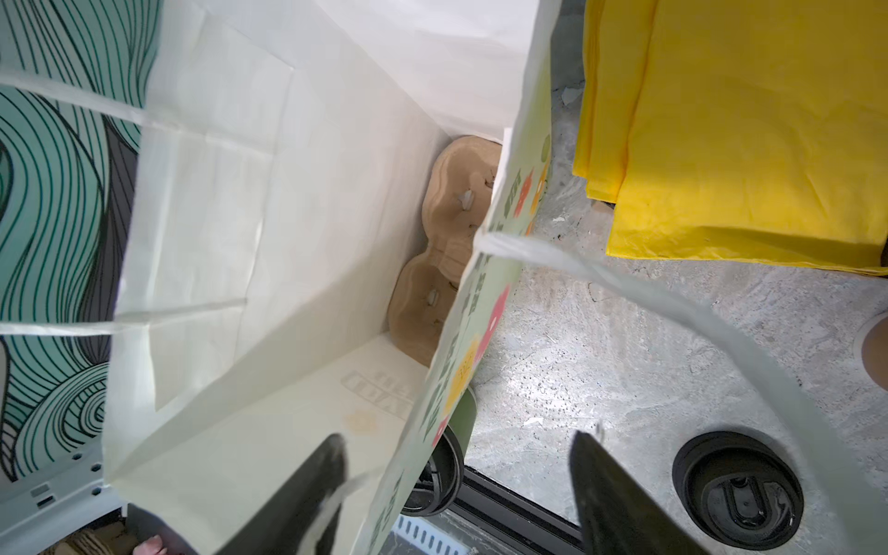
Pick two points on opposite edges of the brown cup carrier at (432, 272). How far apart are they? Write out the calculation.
Real span ≈ 21.6 cm
Edge pixels: (407, 354), (476, 137)
Span in the image = √((476 - 407)² + (354 - 137)²) = 228 px
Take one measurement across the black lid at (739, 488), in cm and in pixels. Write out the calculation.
Real span ≈ 8.7 cm
Edge pixels: (702, 529), (773, 452)
Span in the image = √((773 - 702)² + (529 - 452)²) = 105 px
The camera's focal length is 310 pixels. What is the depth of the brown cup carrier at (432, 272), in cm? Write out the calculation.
Distance = focal length × real span / span in the image = 310 × 21.6 / 228 = 29.4 cm
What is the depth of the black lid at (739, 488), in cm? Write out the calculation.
Distance = focal length × real span / span in the image = 310 × 8.7 / 105 = 25.7 cm
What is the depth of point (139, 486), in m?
0.139
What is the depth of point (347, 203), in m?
0.215
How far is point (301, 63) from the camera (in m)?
0.149
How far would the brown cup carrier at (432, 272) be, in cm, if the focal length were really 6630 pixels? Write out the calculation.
Distance = focal length × real span / span in the image = 6630 × 21.6 / 228 = 628.1 cm
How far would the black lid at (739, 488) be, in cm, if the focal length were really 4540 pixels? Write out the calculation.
Distance = focal length × real span / span in the image = 4540 × 8.7 / 105 = 376.2 cm
